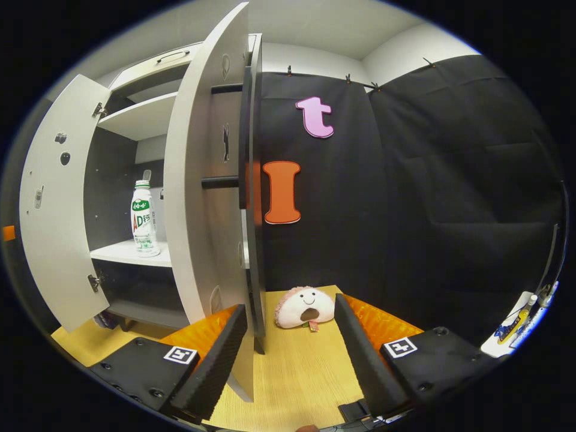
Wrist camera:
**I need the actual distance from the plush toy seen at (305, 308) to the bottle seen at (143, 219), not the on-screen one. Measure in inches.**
Roughly 21.4in

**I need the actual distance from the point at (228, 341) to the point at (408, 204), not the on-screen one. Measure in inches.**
Roughly 37.3in

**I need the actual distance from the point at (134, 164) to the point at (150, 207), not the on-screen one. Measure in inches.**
Roughly 16.2in

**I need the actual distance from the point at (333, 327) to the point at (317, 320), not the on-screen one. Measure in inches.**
Roughly 2.6in

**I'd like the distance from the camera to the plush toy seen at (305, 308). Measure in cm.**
Roughly 53.9cm

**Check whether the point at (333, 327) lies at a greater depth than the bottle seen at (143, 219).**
Yes

